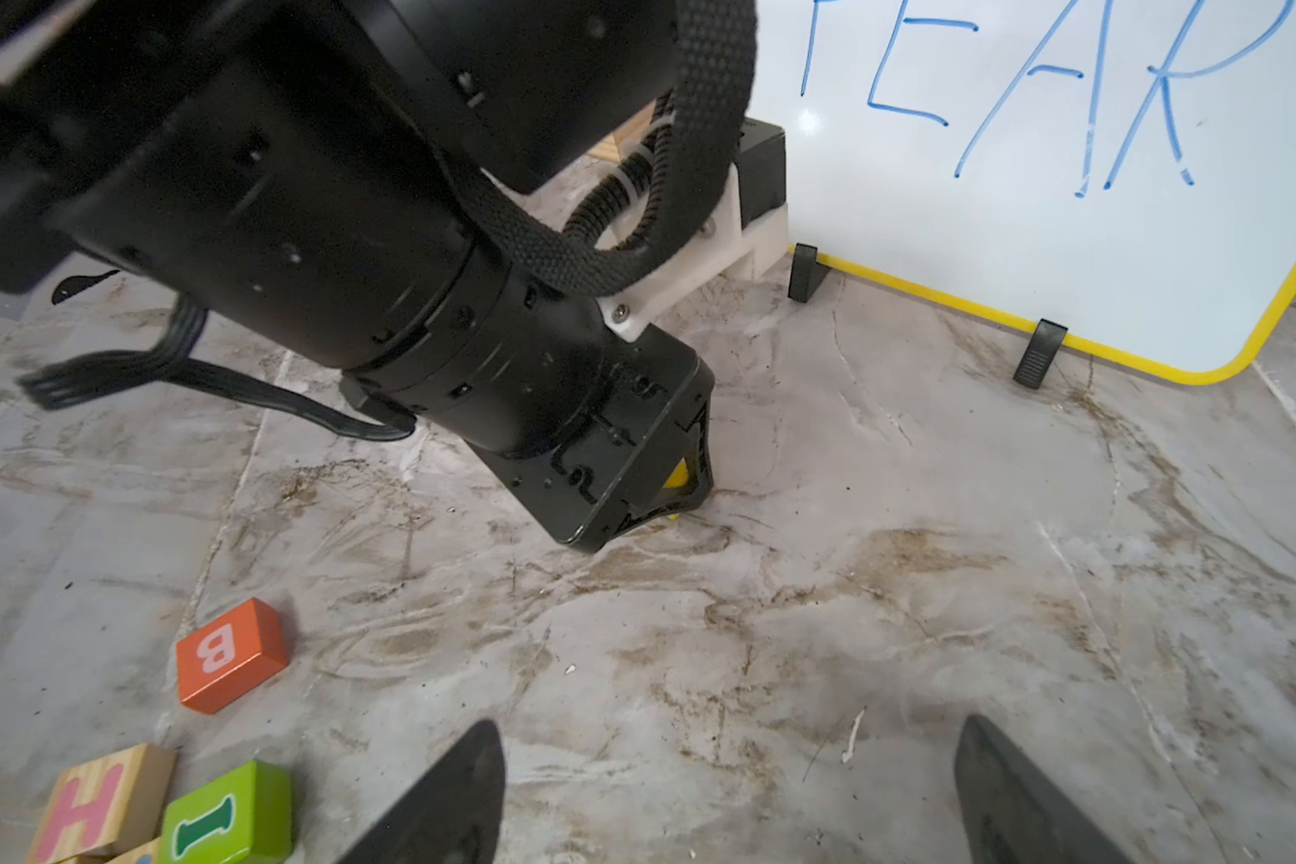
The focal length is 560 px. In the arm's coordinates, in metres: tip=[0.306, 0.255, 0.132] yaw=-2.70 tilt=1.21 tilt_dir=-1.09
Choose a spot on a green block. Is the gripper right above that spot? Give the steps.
Green block: at (228, 825)
Where the gripper would land: (763, 857)
Gap right in the image ~ -0.174 m
Gap up in the image ~ 0.005 m
Image right, in the arm's axes = (cos(yaw), sin(yaw)) = (cos(-2.70), sin(-2.70)) = (-0.904, -0.427)
Image up, in the arm's axes = (-sin(yaw), cos(yaw)) = (0.427, -0.904)
Move = gap right * image right + gap up * image up = -0.174 * (-0.904, -0.427) + 0.005 * (0.427, -0.904) = (0.159, 0.070) m
Goal = tip + move = (0.306, 0.255) + (0.159, 0.070) = (0.465, 0.325) m
Length of the move = sqrt(0.159**2 + 0.070**2) = 0.174 m
Lined up (within 0.02 m)? 0.174 >= 0.02, so no
